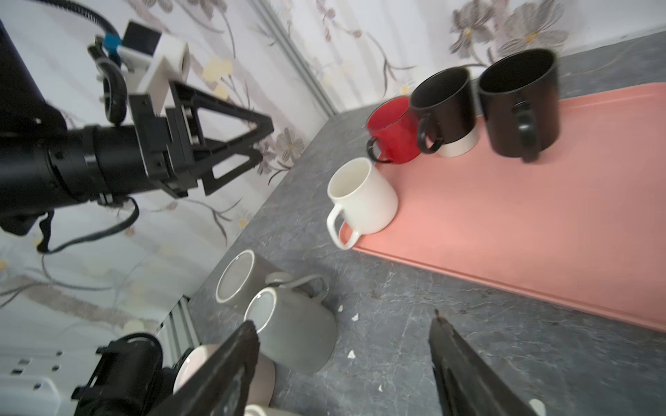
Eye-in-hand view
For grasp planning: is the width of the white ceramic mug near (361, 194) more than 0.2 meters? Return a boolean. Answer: False
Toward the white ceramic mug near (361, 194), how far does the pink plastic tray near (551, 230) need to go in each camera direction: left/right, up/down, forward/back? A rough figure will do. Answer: Left by 0.19 meters, up by 0.04 meters and forward by 0.09 meters
